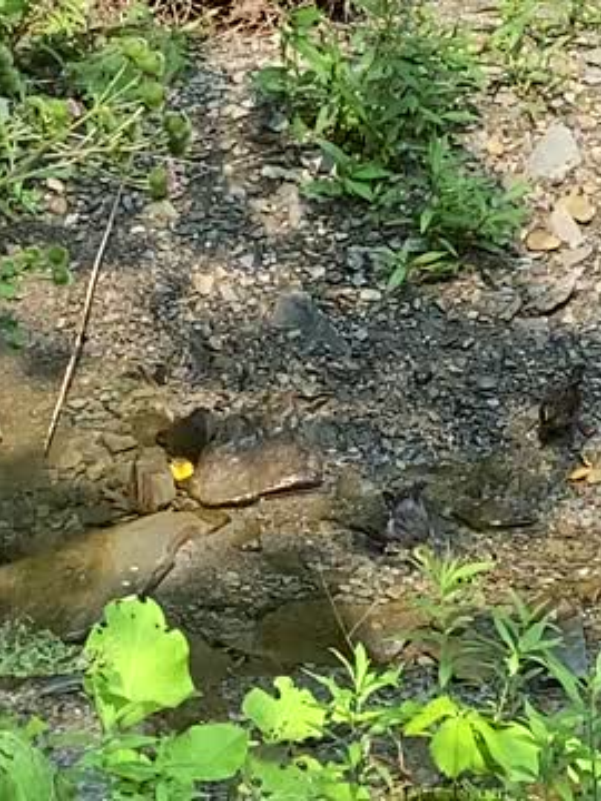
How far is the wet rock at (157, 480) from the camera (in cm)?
398.2
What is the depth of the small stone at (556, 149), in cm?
476.6
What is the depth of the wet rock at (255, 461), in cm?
404.7
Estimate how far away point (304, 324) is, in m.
4.430
